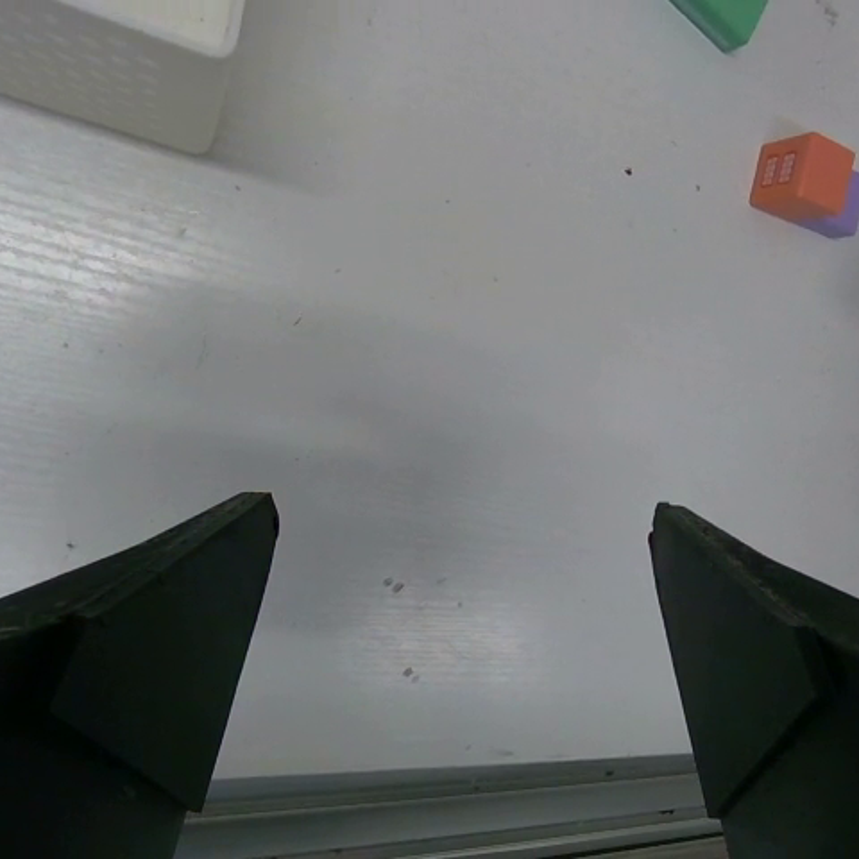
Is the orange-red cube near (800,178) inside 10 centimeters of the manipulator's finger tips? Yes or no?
no

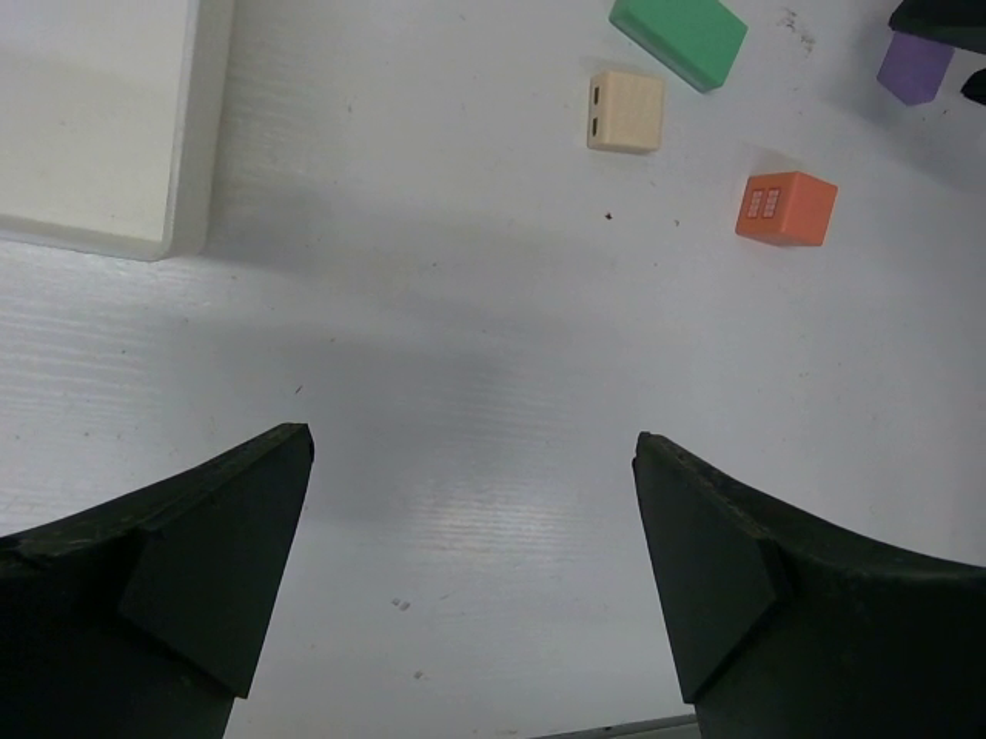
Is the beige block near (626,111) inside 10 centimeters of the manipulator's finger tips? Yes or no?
no

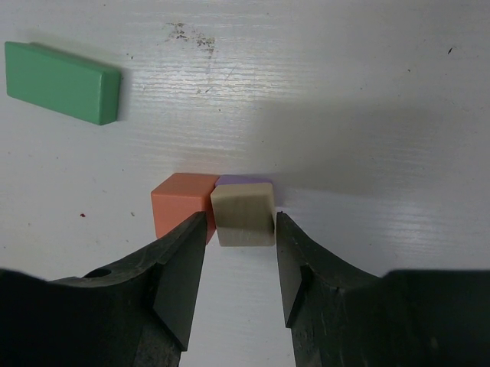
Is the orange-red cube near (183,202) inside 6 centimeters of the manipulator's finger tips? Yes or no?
yes

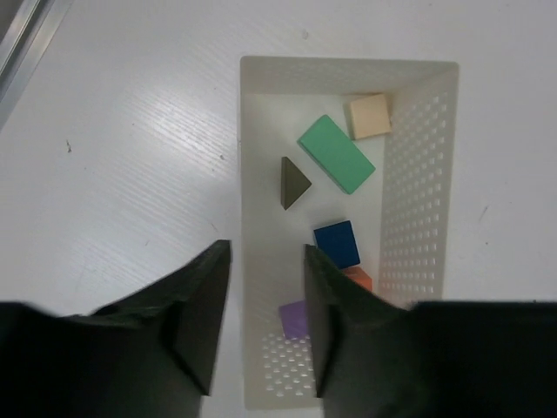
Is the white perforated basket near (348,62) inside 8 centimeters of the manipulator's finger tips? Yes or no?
no

